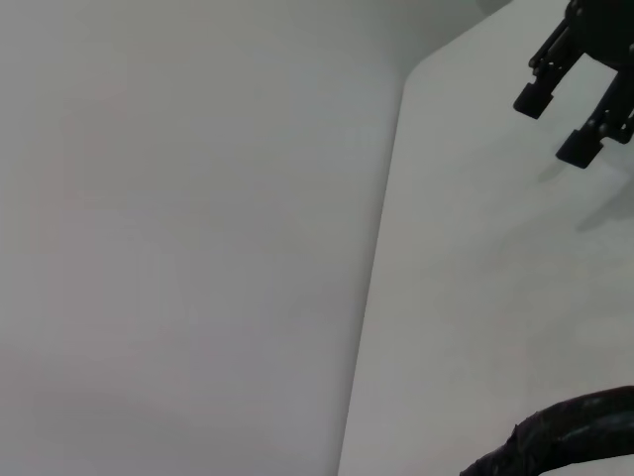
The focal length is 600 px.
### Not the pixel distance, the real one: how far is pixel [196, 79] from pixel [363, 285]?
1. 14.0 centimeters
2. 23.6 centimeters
2

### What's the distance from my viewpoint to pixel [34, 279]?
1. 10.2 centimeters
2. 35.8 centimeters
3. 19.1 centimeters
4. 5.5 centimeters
2

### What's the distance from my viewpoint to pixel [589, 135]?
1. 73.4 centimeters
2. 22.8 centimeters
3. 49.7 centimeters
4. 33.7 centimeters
4

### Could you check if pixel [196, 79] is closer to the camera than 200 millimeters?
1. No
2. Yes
1

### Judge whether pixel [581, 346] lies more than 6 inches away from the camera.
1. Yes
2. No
1

